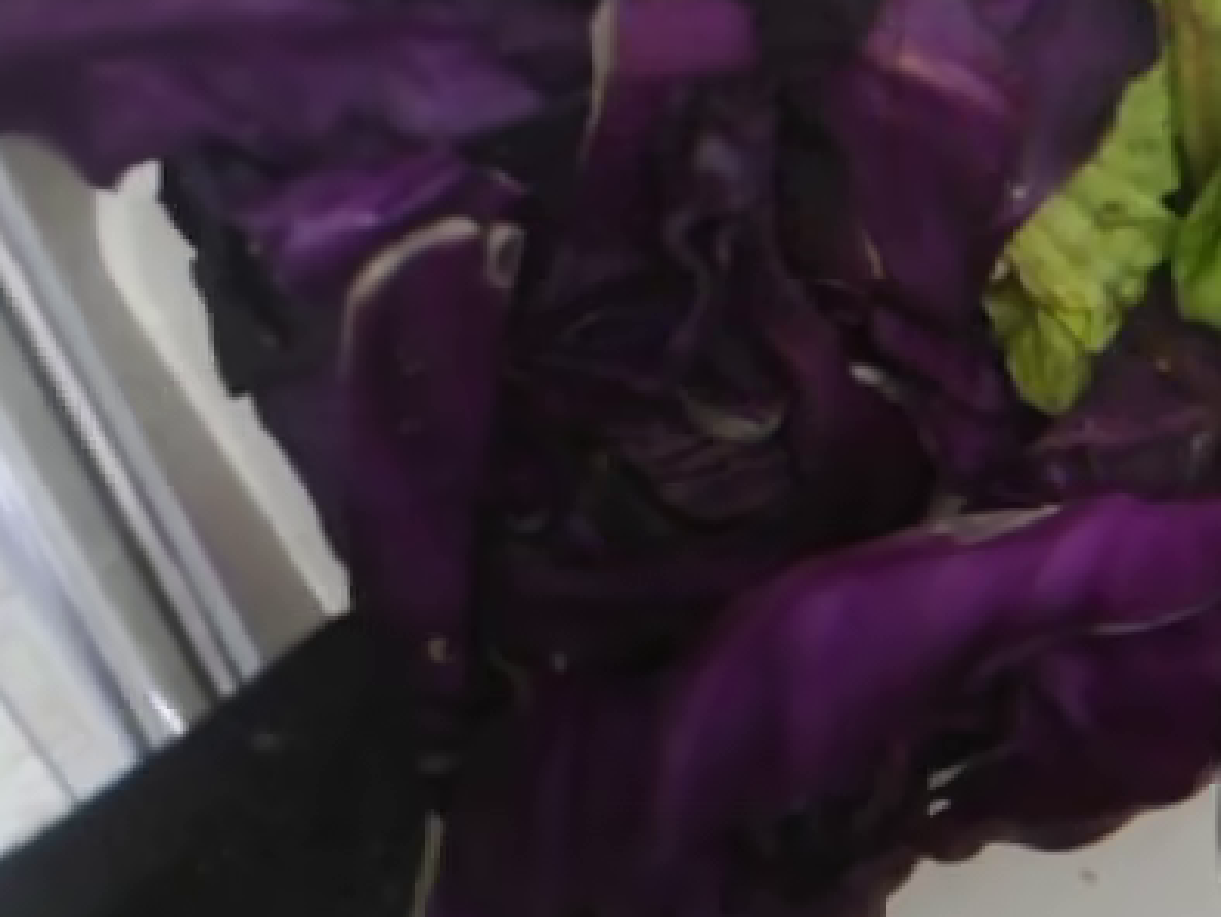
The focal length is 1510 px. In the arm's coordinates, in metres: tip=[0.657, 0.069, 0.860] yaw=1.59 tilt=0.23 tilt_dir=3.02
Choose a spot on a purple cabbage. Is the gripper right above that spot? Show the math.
Purple cabbage: at (748, 407)
Where the gripper would land: (808, 577)
Error right in the image ≈ -0.006 m
Error up in the image ≈ 0.017 m
Image right, in the arm's axes = (cos(yaw), sin(yaw)) = (cos(1.59), sin(1.59)) = (-0.019, 1.000)
Image up, in the arm's axes = (-sin(yaw), cos(yaw)) = (-1.000, -0.019)
Move = error right * image right + error up * image up = -0.006 * (-0.019, 1.000) + 0.017 * (-1.000, -0.019) = (-0.017, -0.006) m
Goal = tip + move = (0.657, 0.069) + (-0.017, -0.006) = (0.640, 0.063) m
Distance to move = sqrt((-0.017)^2 + (-0.006)^2) = 0.018 m
Lined up (within 0.02 m)? 0.018 < 0.02, so yes
